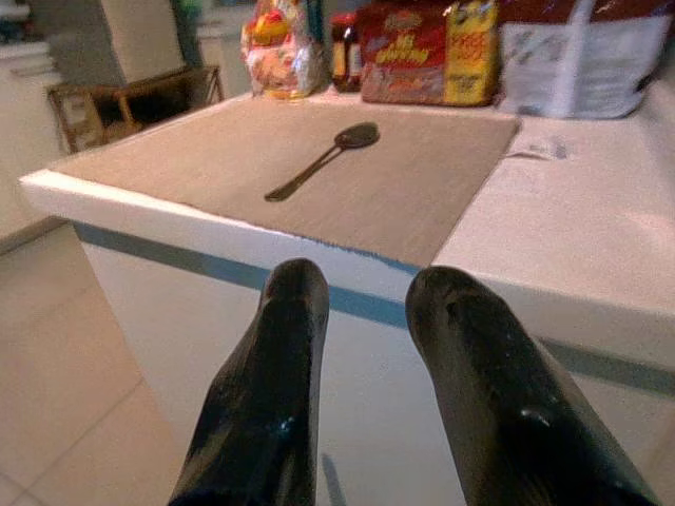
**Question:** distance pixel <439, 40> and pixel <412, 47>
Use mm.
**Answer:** The distance is about 32 mm.

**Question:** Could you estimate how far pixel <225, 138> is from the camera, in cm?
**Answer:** Its depth is about 49.6 cm.

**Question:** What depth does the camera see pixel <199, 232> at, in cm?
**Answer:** 33.2 cm.

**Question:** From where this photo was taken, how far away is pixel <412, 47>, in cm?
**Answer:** It's 50.5 cm away.

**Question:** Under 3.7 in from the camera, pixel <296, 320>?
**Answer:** yes

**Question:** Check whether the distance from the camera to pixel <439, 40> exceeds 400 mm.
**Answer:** yes

